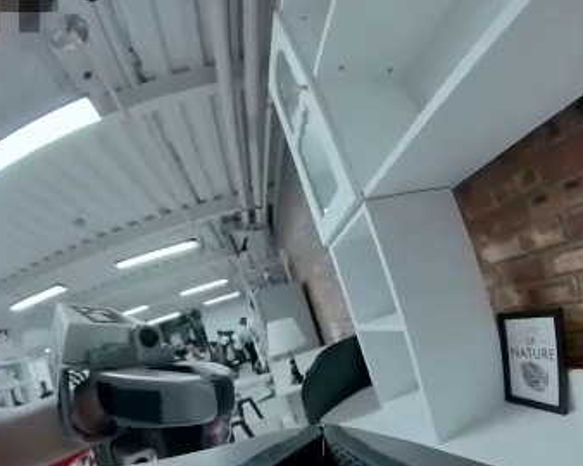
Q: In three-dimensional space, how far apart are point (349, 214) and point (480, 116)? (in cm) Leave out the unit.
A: 31.5
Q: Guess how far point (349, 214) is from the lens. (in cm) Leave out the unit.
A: 55.8
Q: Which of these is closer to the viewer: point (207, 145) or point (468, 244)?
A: point (468, 244)
